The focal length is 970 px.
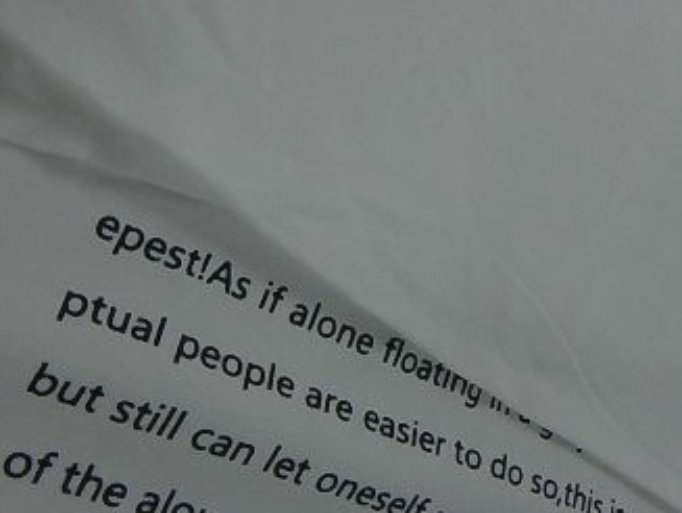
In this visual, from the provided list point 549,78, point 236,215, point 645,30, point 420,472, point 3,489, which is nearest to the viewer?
point 3,489

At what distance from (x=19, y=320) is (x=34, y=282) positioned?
10 millimetres

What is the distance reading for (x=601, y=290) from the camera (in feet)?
1.177

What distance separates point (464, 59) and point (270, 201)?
8.8 cm

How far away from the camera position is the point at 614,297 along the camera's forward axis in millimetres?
362

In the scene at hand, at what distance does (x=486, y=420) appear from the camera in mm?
338

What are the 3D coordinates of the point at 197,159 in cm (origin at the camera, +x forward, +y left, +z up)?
(28.3, 4.1, 2.8)

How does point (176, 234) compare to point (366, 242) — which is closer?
point (176, 234)

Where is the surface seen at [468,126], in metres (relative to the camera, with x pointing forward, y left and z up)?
(0.330, -0.044, 0.045)

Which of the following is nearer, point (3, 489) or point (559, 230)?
point (3, 489)

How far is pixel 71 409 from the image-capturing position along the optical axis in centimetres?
27.2

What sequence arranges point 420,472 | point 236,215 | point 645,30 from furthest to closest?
point 645,30
point 420,472
point 236,215

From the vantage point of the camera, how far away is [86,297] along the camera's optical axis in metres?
0.273

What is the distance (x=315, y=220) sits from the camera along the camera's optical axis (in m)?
0.303

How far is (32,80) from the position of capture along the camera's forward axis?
0.858 ft

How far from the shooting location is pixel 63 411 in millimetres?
271

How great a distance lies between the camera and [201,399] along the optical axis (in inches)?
11.30

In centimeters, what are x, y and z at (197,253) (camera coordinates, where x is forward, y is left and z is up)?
(28.8, 4.1, 0.1)

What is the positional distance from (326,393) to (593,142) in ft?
0.458

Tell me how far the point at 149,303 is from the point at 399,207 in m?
0.085

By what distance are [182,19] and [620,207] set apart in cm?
18.0

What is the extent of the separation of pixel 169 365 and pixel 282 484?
0.170 feet

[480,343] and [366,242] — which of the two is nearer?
[366,242]
